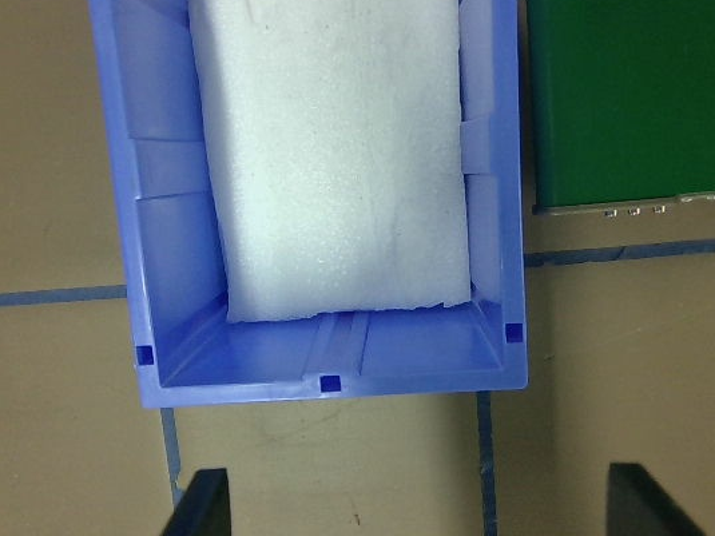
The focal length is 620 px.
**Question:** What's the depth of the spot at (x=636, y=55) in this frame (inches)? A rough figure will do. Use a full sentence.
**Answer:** The spot at (x=636, y=55) is at a depth of 14 inches.

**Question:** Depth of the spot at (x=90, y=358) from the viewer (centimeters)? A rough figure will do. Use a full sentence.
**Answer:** Measured from the camera, the spot at (x=90, y=358) is 47 centimeters away.

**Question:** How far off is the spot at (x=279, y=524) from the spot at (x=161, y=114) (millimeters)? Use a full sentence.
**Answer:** Taking depth into account, the spot at (x=161, y=114) and the spot at (x=279, y=524) are 322 millimeters apart.

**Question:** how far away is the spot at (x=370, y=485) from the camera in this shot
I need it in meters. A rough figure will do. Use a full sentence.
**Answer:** In camera coordinates, the spot at (x=370, y=485) has a depth of 0.48 meters.

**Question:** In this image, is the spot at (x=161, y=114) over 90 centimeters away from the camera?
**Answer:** Nope

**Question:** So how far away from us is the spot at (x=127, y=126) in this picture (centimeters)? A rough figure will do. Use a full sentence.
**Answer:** The camera is separated from the spot at (x=127, y=126) by 31 centimeters.

